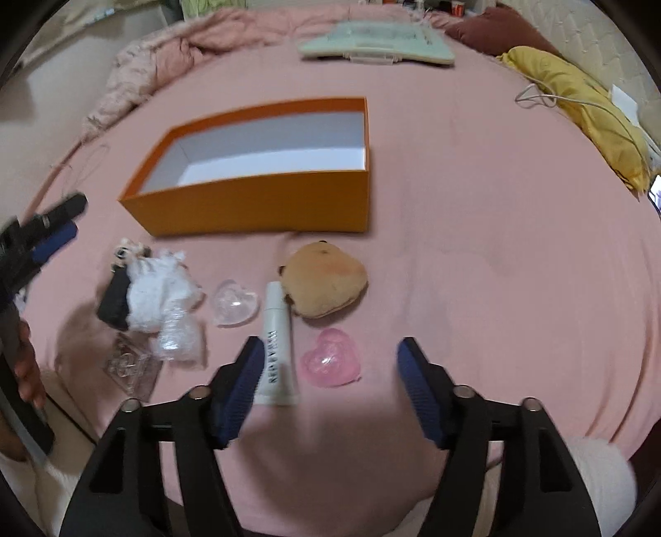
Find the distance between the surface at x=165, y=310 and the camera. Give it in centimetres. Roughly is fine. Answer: Approximately 17 centimetres.
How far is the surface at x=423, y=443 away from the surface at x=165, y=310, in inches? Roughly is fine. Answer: Approximately 8 inches.
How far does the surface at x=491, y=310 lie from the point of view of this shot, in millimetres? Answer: Approximately 163 millimetres.
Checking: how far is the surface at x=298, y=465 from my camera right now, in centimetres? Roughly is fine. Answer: Approximately 13 centimetres.
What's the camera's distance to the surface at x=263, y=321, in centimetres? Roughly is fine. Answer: Approximately 18 centimetres.
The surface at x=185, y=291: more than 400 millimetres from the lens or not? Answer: No.
